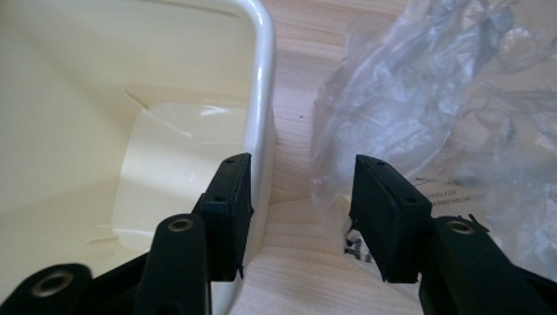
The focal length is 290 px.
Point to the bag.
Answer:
(452, 110)

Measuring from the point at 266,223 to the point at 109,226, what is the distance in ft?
0.464

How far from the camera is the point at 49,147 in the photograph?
197mm

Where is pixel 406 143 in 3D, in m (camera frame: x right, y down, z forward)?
(0.058, -0.006, 0.130)

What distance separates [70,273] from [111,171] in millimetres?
230

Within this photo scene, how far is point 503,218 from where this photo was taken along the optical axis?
16.3 cm

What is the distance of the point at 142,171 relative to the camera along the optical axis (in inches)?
10.57

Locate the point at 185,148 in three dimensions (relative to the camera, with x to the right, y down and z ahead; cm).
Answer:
(-8.7, -0.8, 27.0)

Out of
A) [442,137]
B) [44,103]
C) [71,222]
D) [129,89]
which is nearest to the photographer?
[442,137]

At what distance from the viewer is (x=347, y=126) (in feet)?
0.461

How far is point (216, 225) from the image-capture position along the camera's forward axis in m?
0.074

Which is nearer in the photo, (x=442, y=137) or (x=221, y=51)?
(x=442, y=137)

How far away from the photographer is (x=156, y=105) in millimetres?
280

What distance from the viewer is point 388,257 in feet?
0.249

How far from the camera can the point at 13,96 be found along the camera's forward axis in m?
0.170

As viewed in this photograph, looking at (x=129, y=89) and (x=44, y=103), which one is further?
(x=129, y=89)

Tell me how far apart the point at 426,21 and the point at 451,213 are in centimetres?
12.9

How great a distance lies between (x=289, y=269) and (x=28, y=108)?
220 mm
